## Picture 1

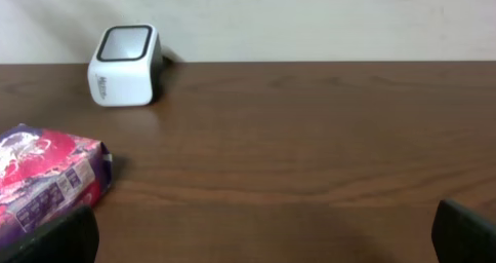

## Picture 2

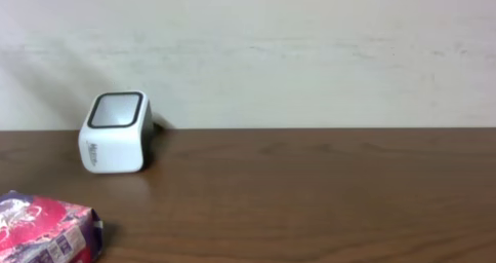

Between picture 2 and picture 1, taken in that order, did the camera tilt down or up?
Down.
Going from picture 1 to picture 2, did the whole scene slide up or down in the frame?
Down.
